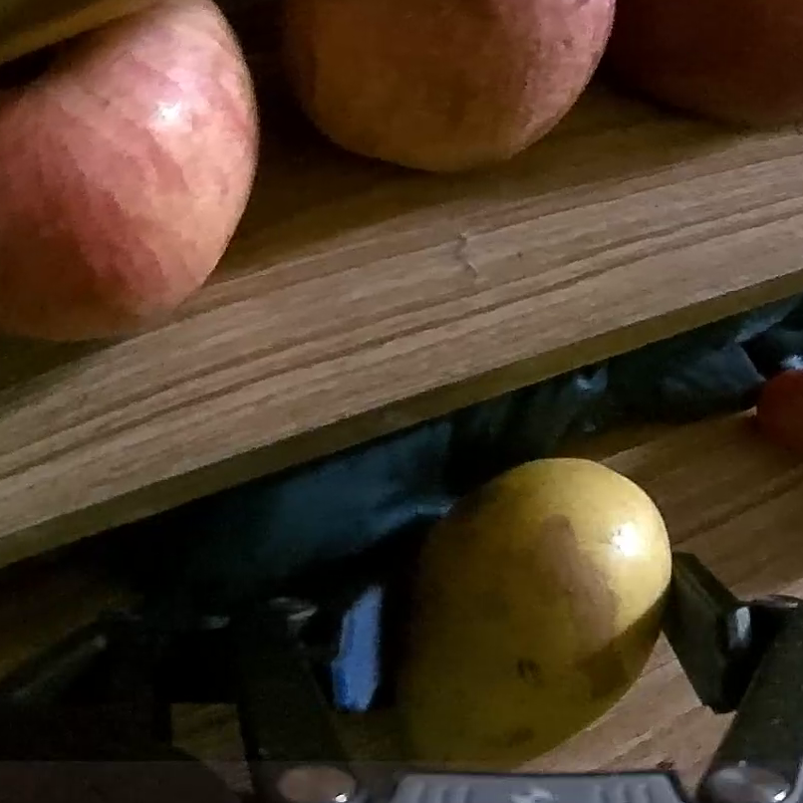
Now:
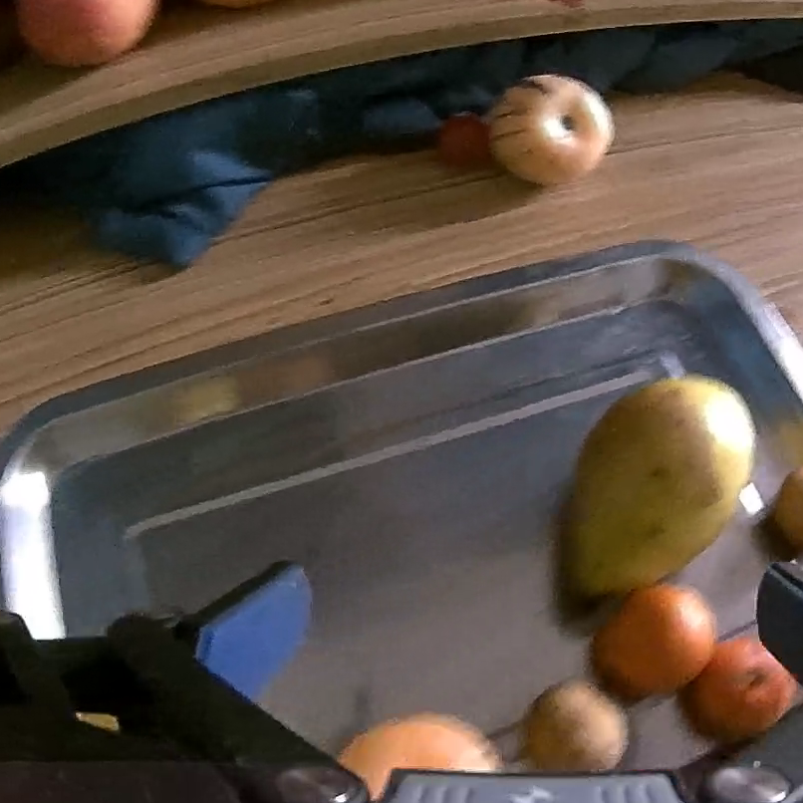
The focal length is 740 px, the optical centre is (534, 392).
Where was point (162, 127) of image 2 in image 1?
[314, 477]
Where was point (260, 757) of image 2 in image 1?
on the gripper
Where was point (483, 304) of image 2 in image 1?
out of view
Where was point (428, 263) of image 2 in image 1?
hidden
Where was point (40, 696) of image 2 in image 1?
on the gripper
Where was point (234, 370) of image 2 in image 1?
out of view
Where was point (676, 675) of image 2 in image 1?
out of view
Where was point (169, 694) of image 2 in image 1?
on the gripper
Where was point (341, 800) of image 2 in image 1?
on the gripper
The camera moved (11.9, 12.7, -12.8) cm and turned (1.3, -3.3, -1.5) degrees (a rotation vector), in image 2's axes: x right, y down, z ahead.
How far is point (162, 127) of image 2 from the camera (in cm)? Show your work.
Match in image 1: (314, 477)
Lens distortion: too large to triangulate
Estimated depth ≈ 26.2 cm
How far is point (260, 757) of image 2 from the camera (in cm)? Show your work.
Match in image 1: it moves with the camera, so can't triangulate
Estimated depth ≈ 6.1 cm
